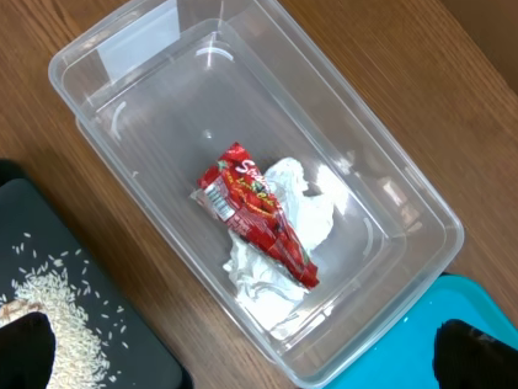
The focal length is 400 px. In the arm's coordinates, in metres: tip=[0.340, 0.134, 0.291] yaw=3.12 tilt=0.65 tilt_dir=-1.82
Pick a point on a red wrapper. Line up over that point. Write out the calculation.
Red wrapper: at (238, 198)
Where the gripper would land: (191, 282)
Offset right in the picture ≈ 0.033 m
Offset up in the picture ≈ 0.073 m
Picture right, in the arm's axes = (cos(yaw), sin(yaw)) = (cos(3.12), sin(3.12)) = (-1.000, 0.022)
Picture up, in the arm's axes = (-sin(yaw), cos(yaw)) = (-0.022, -1.000)
Move = offset right × picture right + offset up × picture up = 0.033 × (-1.000, 0.022) + 0.073 × (-0.022, -1.000) = (-0.035, -0.072) m
New position = tip + move = (0.340, 0.134) + (-0.035, -0.072) = (0.305, 0.062) m
Length of the move = √((-0.035)² + (-0.072)²) = 0.080 m
Lined up to begin with (within 0.02 m)? 0.080 ≥ 0.02, so no
